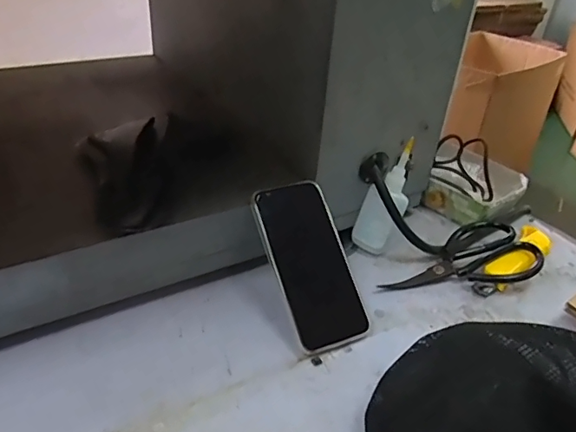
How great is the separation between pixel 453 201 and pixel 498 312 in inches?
6.99

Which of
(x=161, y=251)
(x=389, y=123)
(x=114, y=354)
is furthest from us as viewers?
(x=389, y=123)

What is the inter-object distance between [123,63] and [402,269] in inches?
23.61

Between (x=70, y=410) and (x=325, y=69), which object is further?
(x=325, y=69)

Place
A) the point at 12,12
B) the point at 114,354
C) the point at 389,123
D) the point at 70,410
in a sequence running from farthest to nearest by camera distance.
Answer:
the point at 12,12
the point at 389,123
the point at 114,354
the point at 70,410

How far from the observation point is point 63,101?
67.6 cm

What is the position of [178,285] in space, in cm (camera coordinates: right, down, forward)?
(-11.3, 7.2, 51.5)

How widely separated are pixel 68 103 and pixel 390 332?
0.508 metres

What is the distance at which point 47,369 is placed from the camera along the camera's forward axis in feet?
1.394

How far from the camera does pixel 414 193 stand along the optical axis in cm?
65.5

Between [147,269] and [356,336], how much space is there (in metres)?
0.211

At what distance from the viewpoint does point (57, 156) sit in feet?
1.749

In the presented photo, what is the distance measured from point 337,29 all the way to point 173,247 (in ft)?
0.839

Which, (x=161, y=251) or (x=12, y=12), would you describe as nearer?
(x=161, y=251)

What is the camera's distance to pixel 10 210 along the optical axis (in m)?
0.447

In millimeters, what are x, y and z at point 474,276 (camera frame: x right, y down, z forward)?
(204, 66, 547)

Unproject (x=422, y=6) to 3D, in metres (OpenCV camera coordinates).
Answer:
(0.132, -0.205, 0.492)

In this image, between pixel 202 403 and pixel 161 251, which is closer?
pixel 202 403

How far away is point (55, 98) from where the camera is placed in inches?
26.88

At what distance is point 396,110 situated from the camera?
54.4 centimetres

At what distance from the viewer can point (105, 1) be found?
0.840 metres

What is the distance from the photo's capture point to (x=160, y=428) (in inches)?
15.17

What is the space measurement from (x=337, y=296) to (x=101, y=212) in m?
0.233
